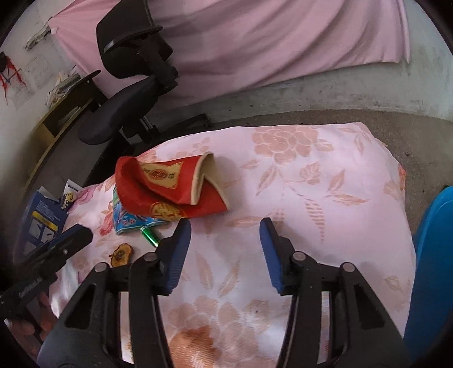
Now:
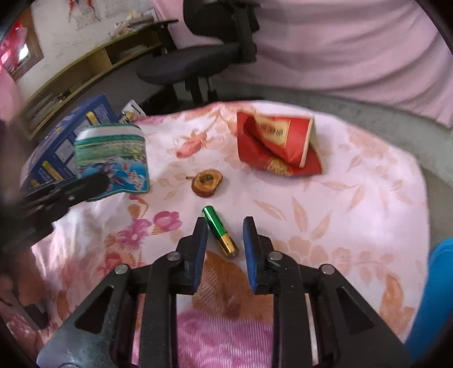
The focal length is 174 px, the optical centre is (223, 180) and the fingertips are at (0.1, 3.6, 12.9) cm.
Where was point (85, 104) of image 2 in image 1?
[30, 203]
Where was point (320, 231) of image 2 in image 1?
[228, 285]
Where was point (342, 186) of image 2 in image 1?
[252, 220]
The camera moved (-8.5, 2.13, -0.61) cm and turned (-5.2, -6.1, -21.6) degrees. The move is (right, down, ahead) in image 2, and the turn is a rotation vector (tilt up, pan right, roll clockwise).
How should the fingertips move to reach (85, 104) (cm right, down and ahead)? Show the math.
Match in image 1: (30, 203)
Lens distortion: large, but it has little effect on this depth
Without the rotation = (30, 203) rotated by (5.2, 6.1, 21.6) degrees = (72, 123)
Shift in y = 123 − 104 = 19 px
Pixels from centre = 123 − 180 = -57 px
Depth = (focal length × move down − pixels from centre × move ahead) / shift = (174 × 2.13 − (-57) × (-0.61)) / 19 = (370.62 − 34.77) / 19 = 335.85 / 19 = 17.7 cm
Right of the camera ≈ -20.4 cm
Down from the camera ≈ -11.2 cm
From the fingertips = (right, down, depth) − fingertips = (-20.4, -11.2, 17.7) − (0.1, 3.6, 12.9) = (-20.5, -14.8, 4.8) cm
Between the fingers? no
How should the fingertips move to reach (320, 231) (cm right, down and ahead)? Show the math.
Match in image 1: (228, 285)
Lens distortion: too large to triangulate
Depth ≈ 11.5 cm
Right of the camera ≈ 7.4 cm
Down from the camera ≈ 3.9 cm
From the fingertips = (right, down, depth) − fingertips = (7.4, 3.9, 11.5) − (0.1, 3.6, 12.9) = (7.3, 0.3, -1.4) cm
Between the fingers? no
